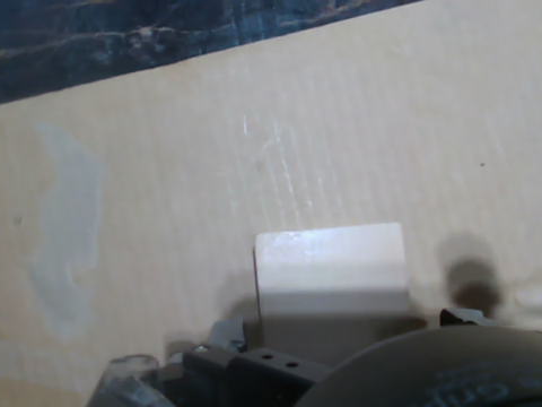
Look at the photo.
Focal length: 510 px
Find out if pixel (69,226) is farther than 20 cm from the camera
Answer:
Yes
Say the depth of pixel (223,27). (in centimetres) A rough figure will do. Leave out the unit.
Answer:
28
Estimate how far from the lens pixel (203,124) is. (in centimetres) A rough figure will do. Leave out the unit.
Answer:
27
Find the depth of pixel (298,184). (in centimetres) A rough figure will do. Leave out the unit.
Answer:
27
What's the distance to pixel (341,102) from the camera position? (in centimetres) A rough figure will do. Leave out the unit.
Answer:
27
